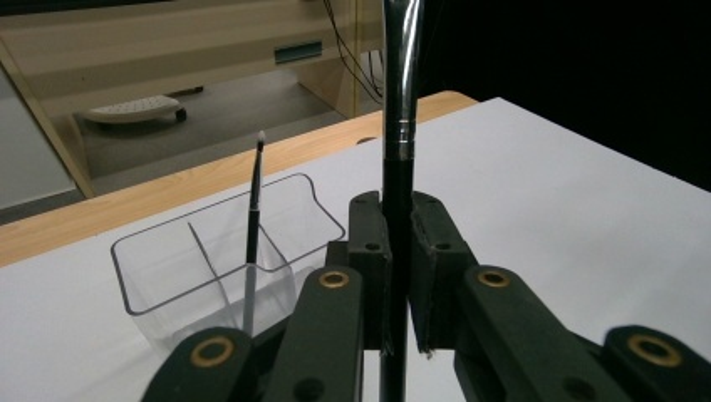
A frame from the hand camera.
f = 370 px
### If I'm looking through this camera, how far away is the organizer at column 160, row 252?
Roughly 22.6 cm from the viewpoint.

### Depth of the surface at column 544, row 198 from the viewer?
I'd say 40.9 cm.

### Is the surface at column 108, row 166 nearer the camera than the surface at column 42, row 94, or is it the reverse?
The closer one is the surface at column 42, row 94.

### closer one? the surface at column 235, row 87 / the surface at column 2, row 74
It's the surface at column 2, row 74.

